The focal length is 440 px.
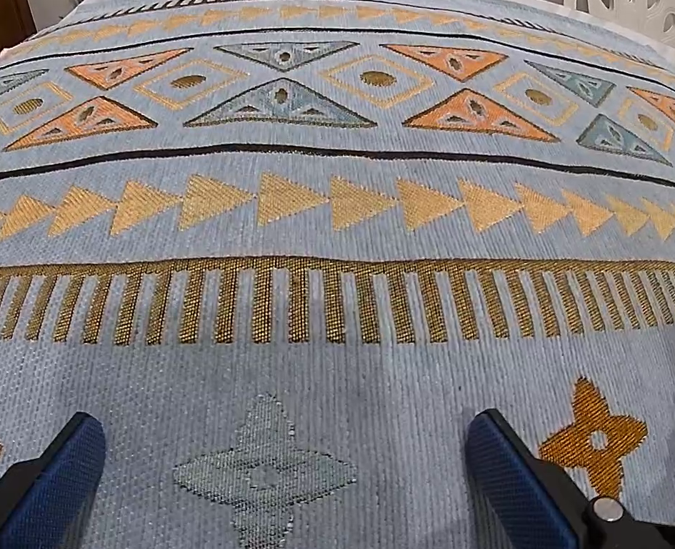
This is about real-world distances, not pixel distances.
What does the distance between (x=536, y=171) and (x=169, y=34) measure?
23.9 centimetres

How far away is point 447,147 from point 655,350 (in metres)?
0.12

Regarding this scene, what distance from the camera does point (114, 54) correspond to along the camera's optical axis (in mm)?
233

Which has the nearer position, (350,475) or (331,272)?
(350,475)

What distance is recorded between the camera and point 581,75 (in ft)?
0.86

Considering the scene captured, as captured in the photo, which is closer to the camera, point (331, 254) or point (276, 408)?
point (276, 408)

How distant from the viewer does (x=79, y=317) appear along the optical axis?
12.1cm

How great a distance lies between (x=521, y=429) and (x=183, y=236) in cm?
12.4

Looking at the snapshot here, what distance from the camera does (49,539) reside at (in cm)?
6.5

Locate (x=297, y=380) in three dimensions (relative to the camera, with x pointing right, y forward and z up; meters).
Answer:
(-0.011, 0.117, -0.029)

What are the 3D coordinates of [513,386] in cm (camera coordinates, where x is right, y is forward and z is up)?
(5.3, 12.2, -3.2)

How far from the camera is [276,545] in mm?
90

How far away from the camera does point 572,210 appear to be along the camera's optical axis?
0.17 meters

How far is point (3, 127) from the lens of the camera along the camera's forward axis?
0.601 ft

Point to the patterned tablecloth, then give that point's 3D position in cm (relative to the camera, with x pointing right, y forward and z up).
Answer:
(281, 192), at (-2.0, 16.1, 3.0)

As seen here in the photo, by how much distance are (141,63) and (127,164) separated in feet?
0.34

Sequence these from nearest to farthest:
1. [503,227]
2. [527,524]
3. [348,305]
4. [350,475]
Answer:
[527,524], [350,475], [348,305], [503,227]

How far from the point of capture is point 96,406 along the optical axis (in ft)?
0.34
